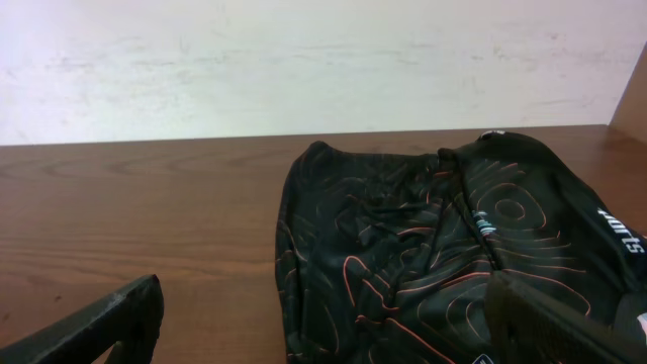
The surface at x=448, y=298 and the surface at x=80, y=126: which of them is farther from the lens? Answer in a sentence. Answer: It would be the surface at x=80, y=126.
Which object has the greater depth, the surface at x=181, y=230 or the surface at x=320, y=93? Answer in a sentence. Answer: The surface at x=320, y=93 is further.
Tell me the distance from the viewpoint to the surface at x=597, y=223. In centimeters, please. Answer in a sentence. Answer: The surface at x=597, y=223 sits about 28.6 centimetres away.
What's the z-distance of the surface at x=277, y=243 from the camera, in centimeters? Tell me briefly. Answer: Roughly 35.3 centimetres.
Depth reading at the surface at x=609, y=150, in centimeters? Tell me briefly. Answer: Somewhere near 52.8 centimetres.
